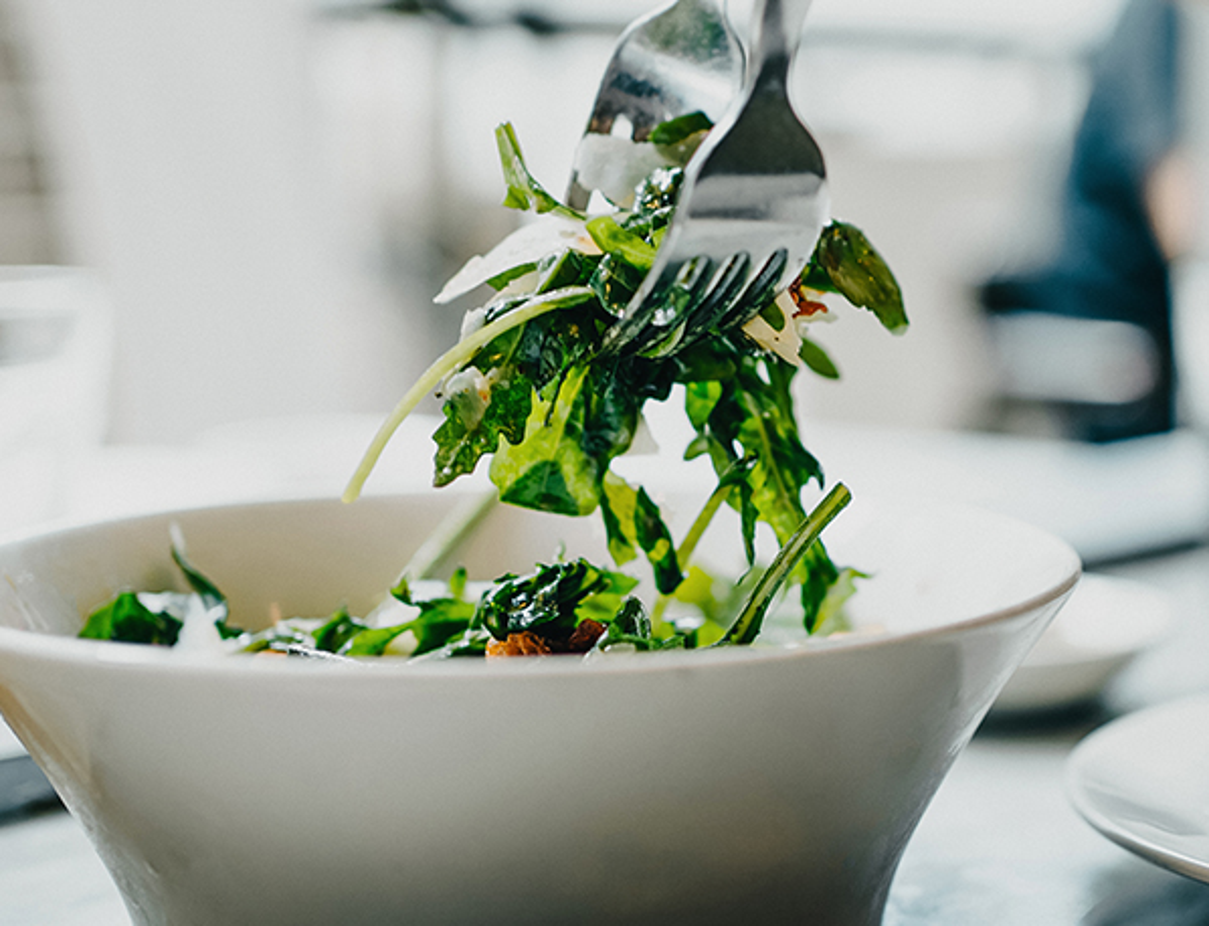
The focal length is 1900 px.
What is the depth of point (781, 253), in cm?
30.7
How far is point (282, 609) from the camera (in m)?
0.42
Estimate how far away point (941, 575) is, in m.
0.38
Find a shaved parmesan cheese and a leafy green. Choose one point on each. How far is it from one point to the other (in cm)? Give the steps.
Shaved parmesan cheese: pixel (520, 251), depth ≈ 34.1 cm
Leafy green: pixel (550, 599), depth ≈ 34.7 cm
Difference across the image ≈ 6.3 cm
Depth difference = 34.7 - 34.1 = 0.6 cm
Distance = √(difference across the image² + depth difference²) = √(6.3² + 0.6²) = 6.3 cm
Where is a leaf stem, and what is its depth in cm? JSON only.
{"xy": [453, 366], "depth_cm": 33.3}
